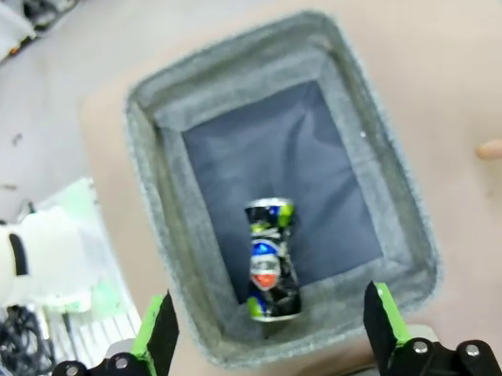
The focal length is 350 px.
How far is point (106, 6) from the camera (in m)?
1.507
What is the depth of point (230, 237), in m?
0.367
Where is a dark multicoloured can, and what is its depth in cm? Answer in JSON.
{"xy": [274, 298], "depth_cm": 30.7}
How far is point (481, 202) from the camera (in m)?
0.331
